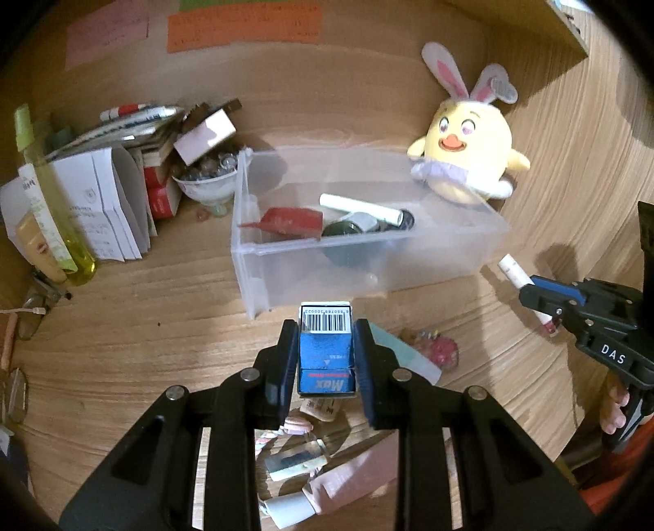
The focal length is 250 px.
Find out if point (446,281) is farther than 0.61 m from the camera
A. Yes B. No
B. No
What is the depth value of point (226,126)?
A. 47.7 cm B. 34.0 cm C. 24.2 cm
C. 24.2 cm
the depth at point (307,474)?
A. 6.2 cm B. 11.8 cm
B. 11.8 cm
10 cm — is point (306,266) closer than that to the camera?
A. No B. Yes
A. No
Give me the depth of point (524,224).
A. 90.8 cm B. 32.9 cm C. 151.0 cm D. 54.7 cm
B. 32.9 cm
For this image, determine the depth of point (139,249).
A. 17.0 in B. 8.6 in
B. 8.6 in
